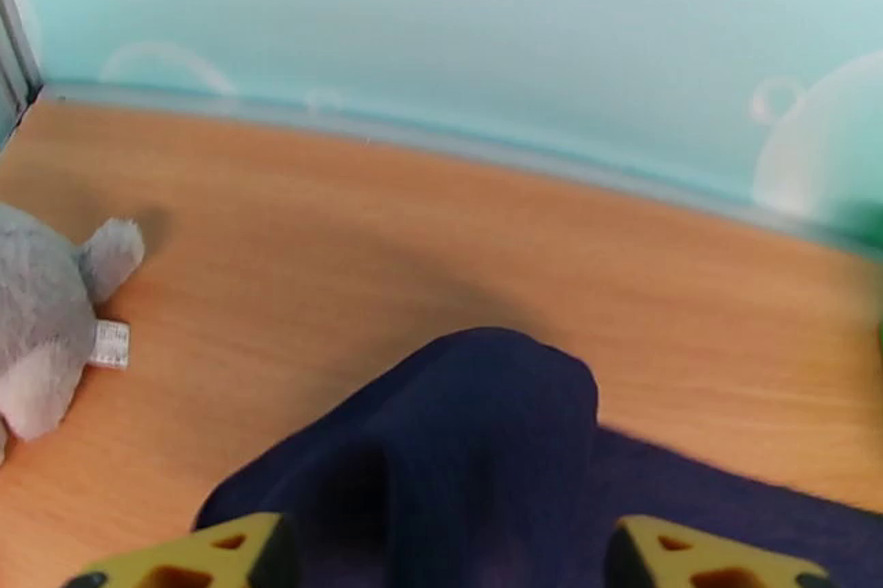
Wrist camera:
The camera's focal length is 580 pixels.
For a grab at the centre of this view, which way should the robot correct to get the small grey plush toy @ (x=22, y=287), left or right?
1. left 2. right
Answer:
1
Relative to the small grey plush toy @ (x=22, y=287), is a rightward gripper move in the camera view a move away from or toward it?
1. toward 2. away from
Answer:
2
